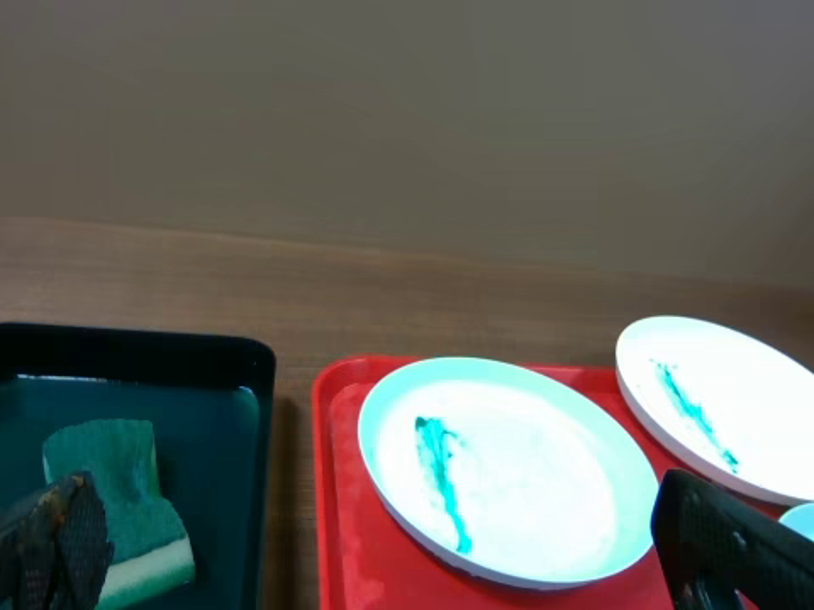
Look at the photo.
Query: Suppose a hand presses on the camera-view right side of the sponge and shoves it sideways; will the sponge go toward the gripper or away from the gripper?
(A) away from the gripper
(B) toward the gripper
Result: (A) away from the gripper
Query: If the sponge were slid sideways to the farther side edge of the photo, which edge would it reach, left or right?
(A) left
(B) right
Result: (B) right
